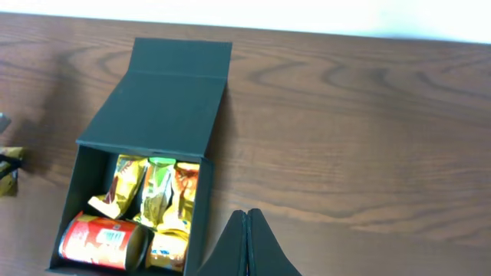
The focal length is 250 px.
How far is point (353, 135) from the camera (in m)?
0.430
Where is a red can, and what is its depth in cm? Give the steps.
Location: (104, 241)
Edges: (64, 234), (145, 249)
Size in pixels = sqrt((145 - 64)^2 + (249 - 234)^2) = 82 px
Physical size ≈ 11.8 cm
Distance from the camera = focal length * physical size / size in pixels = 250 * 11.8 / 82 = 36.0 cm
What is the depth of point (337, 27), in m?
0.471
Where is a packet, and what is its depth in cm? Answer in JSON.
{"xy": [111, 203], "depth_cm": 39.0}
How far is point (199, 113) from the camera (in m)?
0.411
